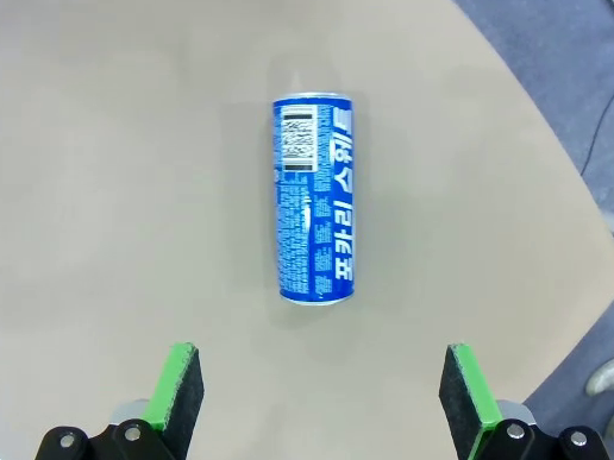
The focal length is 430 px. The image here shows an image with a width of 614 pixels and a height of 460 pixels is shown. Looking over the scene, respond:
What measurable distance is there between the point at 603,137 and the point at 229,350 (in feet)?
5.037

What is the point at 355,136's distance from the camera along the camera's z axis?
305mm

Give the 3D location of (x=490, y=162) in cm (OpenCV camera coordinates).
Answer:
(14.7, -5.6, 32.1)

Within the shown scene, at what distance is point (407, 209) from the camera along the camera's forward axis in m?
0.320

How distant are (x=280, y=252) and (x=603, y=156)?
1508 millimetres

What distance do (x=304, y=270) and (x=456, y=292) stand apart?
14.6 centimetres

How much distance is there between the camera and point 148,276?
0.999ft

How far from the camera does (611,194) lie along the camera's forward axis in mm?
1310

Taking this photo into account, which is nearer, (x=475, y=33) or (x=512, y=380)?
(x=475, y=33)

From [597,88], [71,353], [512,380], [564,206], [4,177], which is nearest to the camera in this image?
[4,177]

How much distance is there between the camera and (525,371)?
1.188ft

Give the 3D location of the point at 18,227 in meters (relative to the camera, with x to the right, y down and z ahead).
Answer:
(-0.226, -0.005, 0.285)

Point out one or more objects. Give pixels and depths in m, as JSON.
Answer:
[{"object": "can", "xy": [315, 200], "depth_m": 0.257}]

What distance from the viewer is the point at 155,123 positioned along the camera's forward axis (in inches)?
11.30

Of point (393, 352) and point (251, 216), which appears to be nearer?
point (251, 216)

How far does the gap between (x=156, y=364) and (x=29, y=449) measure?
0.183 m

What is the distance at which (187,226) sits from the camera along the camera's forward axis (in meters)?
0.302

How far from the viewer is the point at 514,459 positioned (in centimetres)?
7.5
